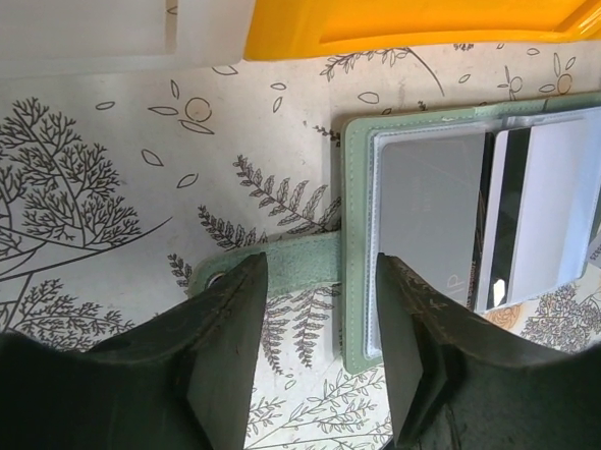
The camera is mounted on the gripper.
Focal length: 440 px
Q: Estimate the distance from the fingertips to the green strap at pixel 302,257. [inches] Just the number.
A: 0.5
